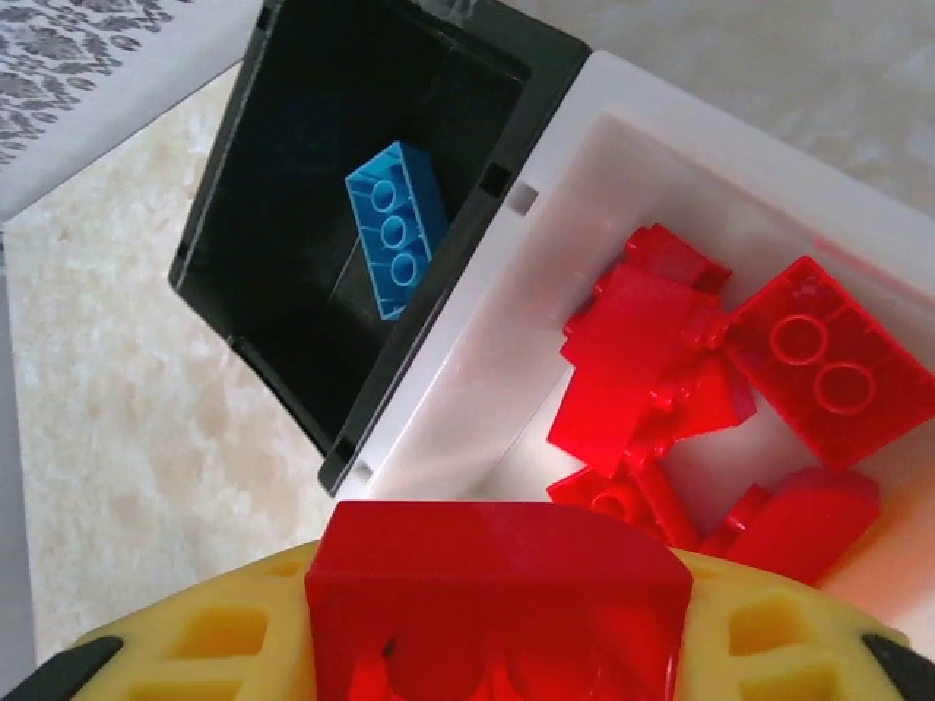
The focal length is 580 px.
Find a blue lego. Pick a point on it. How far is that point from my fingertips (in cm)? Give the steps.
Where the fingertips would meet: at (471, 573), depth ~ 9.3 cm
Blue lego: at (395, 193), depth ~ 22.7 cm
Ahead = object depth - fingertip depth = 22.7 - 9.3 = 13.4 cm
Right of the fingertips ~ -2.9 cm
Down from the fingertips ~ -10.0 cm
Distance = sqrt(ahead**2 + right**2 + down**2) = sqrt(13.4**2 + (-2.9)**2 + (-10.0)**2) = 17.0 cm
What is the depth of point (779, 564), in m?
0.144
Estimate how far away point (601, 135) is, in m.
0.124
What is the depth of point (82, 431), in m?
0.471
